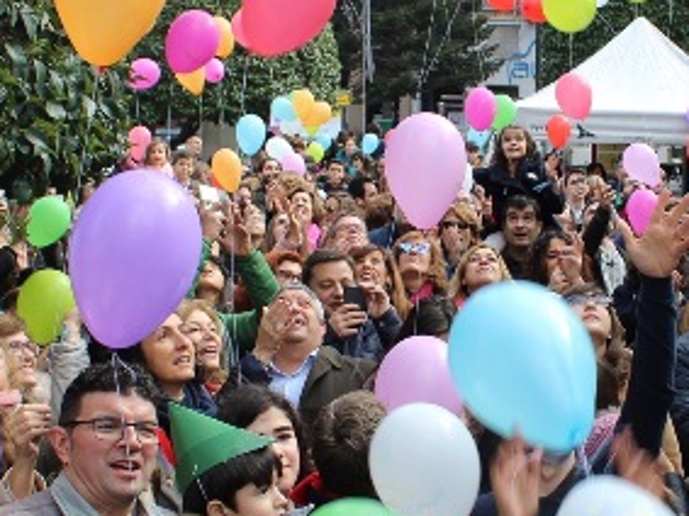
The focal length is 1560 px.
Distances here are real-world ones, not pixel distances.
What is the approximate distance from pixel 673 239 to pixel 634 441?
0.49 metres

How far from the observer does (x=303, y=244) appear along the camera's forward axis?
25.7 feet

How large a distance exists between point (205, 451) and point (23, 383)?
4.12 ft

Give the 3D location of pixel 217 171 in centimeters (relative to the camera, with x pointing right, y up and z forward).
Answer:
(-82, 56, 1030)

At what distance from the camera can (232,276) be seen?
21.4 feet

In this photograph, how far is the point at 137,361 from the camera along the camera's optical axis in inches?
199

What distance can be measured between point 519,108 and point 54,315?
9.95m

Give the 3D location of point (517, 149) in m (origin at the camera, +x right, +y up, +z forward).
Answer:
(0.92, 0.58, 8.25)

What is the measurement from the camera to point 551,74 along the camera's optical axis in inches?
1096

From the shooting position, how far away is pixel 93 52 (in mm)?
4410

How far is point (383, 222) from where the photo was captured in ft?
31.1

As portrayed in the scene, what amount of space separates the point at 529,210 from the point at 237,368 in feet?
7.28

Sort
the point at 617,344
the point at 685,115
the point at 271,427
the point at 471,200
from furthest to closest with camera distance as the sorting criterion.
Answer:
the point at 685,115 > the point at 471,200 > the point at 617,344 > the point at 271,427

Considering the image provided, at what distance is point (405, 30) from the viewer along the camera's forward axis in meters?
37.7

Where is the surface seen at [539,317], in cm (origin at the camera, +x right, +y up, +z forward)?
(37, -11, 296)

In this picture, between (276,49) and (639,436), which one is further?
(276,49)

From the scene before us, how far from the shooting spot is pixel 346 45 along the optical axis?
38265 mm

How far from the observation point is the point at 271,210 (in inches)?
359

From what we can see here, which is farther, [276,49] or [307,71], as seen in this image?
[307,71]

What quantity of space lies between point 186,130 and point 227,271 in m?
20.9

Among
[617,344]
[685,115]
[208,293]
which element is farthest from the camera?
[685,115]

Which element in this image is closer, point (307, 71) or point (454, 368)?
point (454, 368)

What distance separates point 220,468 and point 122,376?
11.6 inches
